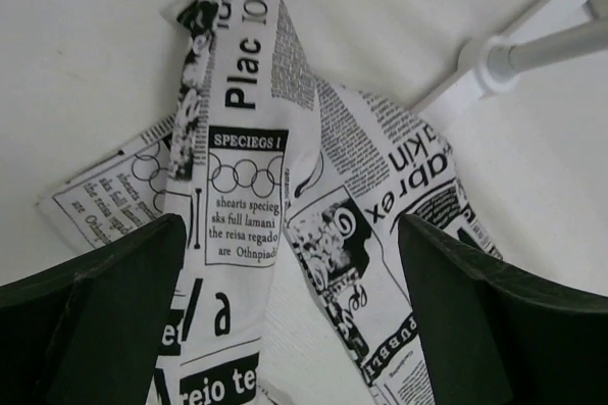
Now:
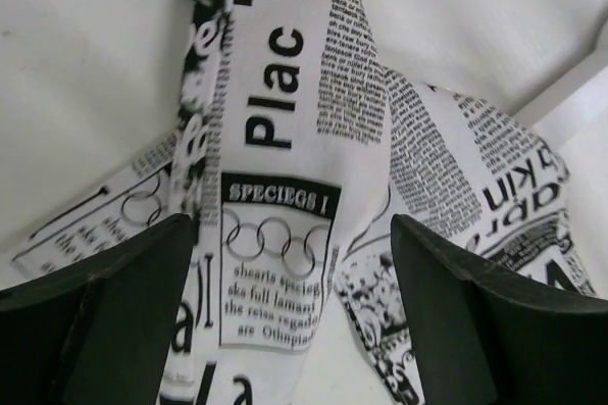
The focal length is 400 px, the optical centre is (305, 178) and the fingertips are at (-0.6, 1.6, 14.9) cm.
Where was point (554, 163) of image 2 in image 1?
[437, 138]
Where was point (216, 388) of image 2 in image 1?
[202, 301]
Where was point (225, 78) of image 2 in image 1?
[212, 67]
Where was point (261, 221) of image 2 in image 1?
[235, 163]
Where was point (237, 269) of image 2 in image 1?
[218, 201]
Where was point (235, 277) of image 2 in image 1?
[217, 208]
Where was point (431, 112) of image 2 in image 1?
[344, 101]
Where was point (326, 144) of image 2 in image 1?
[278, 104]
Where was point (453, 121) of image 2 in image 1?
[360, 107]
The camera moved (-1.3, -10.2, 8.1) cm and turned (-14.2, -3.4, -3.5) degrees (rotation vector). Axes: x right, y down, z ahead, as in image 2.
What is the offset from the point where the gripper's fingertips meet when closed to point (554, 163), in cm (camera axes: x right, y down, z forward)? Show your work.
In image 1: (437, 138)
Lens distortion: small
Without the rotation = (437, 138) rotated by (14.2, 3.4, 3.5) degrees = (478, 41)
Disparity in y = 41 − 163 = -122 px
Pixels from centre = 41 − 178 = -137 px
Depth = (focal length × move down − pixels from centre × move ahead) ÷ disparity = (400 × (-10.2) − (-137) × 8.1) ÷ (-122) = (-4080 − (-1109.7)) ÷ (-122) = -2970.3 ÷ (-122) = 24.3 cm
Right of the camera ≈ 15.3 cm
Down from the camera ≈ -0.9 cm
Offset = (right, down, depth) − fingertips = (15.3, -0.9, 24.3) − (-0.6, 1.6, 14.9) = (15.9, -2.5, 9.4) cm
Between the fingers? no
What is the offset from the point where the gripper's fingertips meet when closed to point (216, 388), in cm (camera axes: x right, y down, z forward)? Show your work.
In image 1: (202, 301)
Lens distortion: small
Without the rotation = (202, 301) rotated by (14.2, 3.4, 3.5) degrees = (227, 192)
Disparity in y = 192 − 388 = -196 px
Pixels from centre = 192 − 178 = 14 px
Depth = (focal length × move down − pixels from centre × move ahead) ÷ disparity = (400 × (-10.2) − 14 × 8.1) ÷ (-196) = (-4080 − 113.4) ÷ (-196) = -4193.4 ÷ (-196) = 21.4 cm
Right of the camera = (x − centre x) × depth ÷ focal length = (216 − 305) × 21.4 ÷ 400 = -4.8 cm
Down from the camera = (y − centre y) × depth ÷ focal length = (388 − 178) × 21.4 ÷ 400 = 11.2 cm
Offset = (right, down, depth) − fingertips = (-4.8, 11.2, 21.4) − (-0.6, 1.6, 14.9) = (-4.2, 9.6, 6.5) cm
Between the fingers? no
